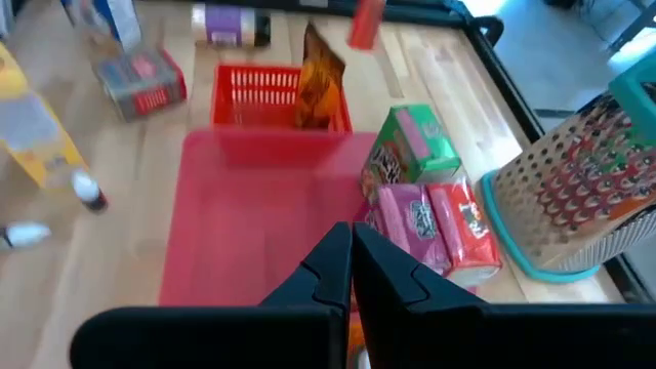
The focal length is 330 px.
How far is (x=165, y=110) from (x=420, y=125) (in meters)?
0.310

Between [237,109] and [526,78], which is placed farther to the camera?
[526,78]

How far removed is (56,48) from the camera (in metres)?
0.439

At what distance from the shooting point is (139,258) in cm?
31.0

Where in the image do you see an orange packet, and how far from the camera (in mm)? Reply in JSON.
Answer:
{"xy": [320, 76], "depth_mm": 370}

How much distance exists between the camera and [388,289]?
0.220 ft

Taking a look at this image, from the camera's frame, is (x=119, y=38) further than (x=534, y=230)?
Yes

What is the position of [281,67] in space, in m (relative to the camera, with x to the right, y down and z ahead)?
(-0.055, -0.142, 0.410)

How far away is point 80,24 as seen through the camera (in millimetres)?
431

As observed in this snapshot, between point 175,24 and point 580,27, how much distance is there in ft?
11.123

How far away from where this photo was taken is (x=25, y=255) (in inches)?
11.57

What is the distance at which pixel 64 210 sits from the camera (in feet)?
1.057

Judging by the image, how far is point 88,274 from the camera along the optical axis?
0.295 m

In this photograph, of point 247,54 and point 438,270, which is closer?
point 438,270

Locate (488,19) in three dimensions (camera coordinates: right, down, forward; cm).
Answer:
(31.0, -31.1, 63.1)

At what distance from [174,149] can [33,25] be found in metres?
0.296

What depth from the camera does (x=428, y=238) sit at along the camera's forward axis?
0.758 feet

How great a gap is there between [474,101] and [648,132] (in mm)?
291
